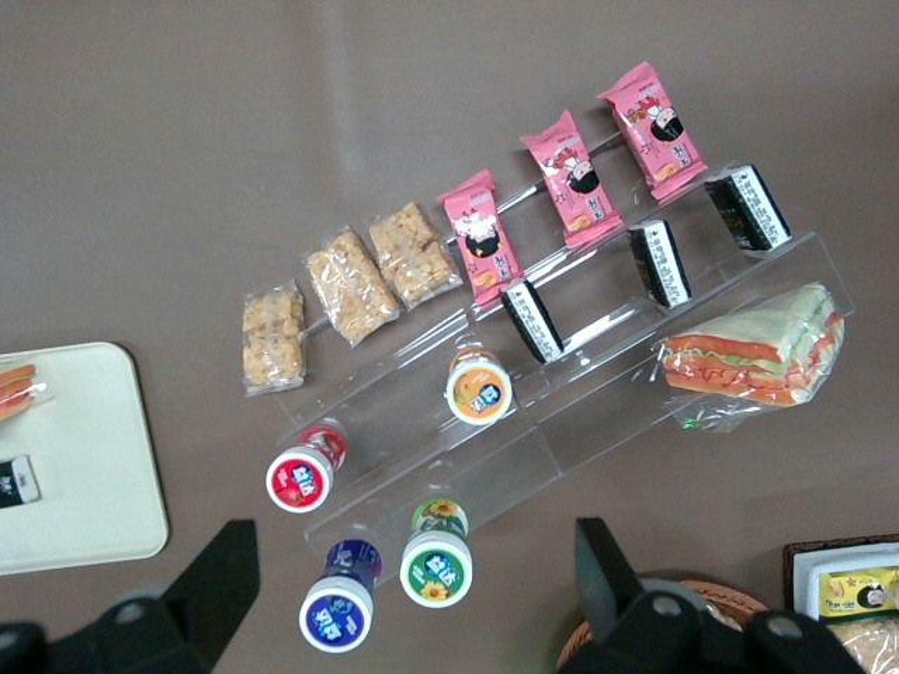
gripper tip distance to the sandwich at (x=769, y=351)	30.9 centimetres
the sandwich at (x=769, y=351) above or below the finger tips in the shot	above
